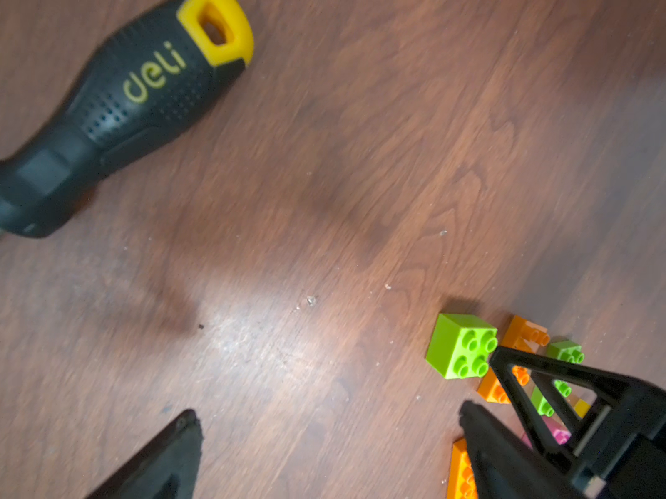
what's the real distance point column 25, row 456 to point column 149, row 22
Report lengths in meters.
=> 0.161 metres
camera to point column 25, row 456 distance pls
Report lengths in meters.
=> 0.113 metres
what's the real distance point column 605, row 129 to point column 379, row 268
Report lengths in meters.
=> 0.202 metres
